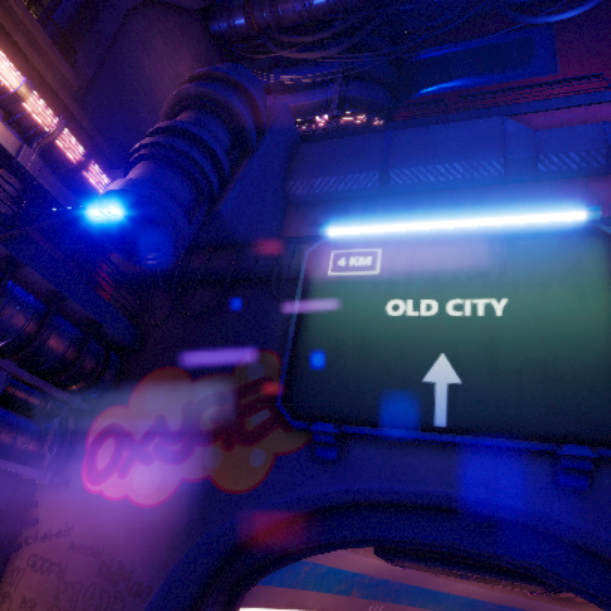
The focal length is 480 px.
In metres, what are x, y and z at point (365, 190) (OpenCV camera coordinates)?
(2.17, -4.25, 18.14)

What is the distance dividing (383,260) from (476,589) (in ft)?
81.9

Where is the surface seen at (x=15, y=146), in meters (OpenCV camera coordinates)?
(-10.21, -5.55, 16.30)

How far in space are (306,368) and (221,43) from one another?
33784 millimetres

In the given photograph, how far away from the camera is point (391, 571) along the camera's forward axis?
23.1m

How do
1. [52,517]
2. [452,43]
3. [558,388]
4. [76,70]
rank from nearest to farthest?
[558,388] < [52,517] < [76,70] < [452,43]

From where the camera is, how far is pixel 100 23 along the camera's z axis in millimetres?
23708

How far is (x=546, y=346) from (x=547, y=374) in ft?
2.21

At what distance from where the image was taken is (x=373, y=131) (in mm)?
19769

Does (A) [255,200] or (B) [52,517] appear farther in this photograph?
(A) [255,200]

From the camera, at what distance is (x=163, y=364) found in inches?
561

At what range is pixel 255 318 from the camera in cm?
1420

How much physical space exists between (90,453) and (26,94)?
12367 millimetres

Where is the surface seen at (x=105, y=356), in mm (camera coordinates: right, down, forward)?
(-6007, 1548, 13756)

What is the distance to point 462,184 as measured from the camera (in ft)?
56.3

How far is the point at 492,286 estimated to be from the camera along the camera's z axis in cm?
1197

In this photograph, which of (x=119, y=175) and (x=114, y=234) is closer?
(x=114, y=234)

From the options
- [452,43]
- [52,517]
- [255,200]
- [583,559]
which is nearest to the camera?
[583,559]

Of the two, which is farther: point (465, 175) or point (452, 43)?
point (452, 43)

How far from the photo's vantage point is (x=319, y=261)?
45.3 feet

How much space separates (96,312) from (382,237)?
8.31m

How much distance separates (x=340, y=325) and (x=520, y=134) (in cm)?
988

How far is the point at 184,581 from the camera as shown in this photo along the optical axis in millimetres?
11731
